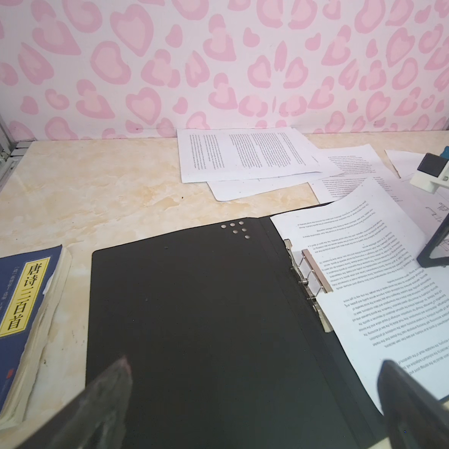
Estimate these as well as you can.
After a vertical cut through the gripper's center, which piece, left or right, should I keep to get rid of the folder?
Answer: right
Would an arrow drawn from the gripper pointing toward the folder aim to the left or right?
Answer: left
